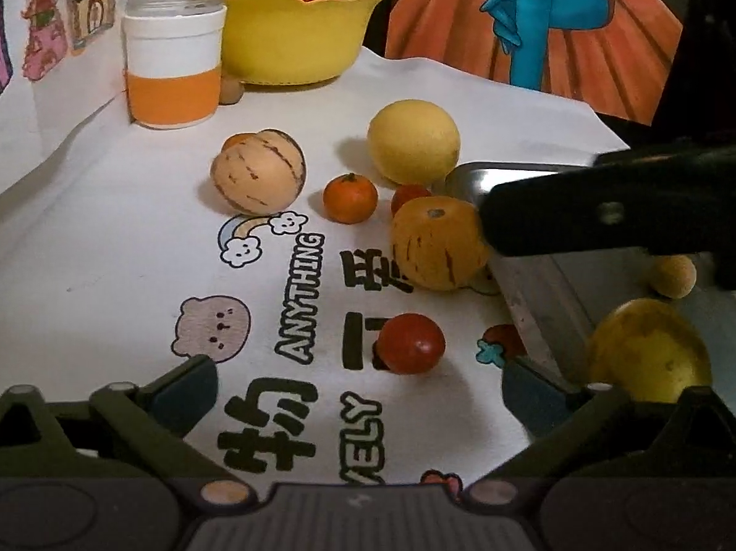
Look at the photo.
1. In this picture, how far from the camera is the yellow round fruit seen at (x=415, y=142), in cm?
26.4 centimeters
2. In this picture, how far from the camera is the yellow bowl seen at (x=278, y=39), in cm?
36.0 centimeters
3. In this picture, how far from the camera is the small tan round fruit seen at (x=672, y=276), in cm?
21.3 centimeters
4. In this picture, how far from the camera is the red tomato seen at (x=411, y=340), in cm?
16.5 centimeters
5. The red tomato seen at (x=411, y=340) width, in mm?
26 millimeters
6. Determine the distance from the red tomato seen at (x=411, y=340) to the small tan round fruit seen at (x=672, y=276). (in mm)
165 millimeters
